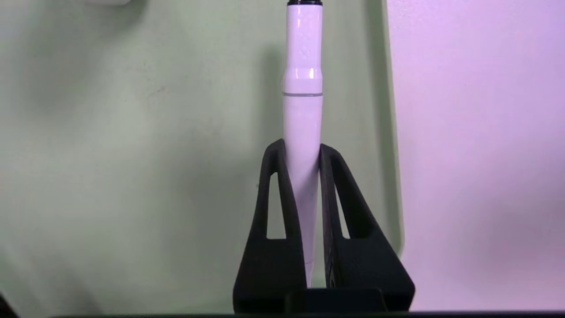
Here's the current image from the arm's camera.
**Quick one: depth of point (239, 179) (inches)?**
Its depth is about 7.1in.

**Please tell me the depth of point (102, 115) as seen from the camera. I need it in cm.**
The camera is 16.5cm from point (102, 115).

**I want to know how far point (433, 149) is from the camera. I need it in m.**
Point (433, 149) sits about 0.180m away.

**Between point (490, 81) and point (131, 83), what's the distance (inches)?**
Roughly 8.2in in a straight line.

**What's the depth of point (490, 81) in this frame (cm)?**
Close to 16.5cm.

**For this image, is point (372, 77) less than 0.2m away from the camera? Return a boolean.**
true

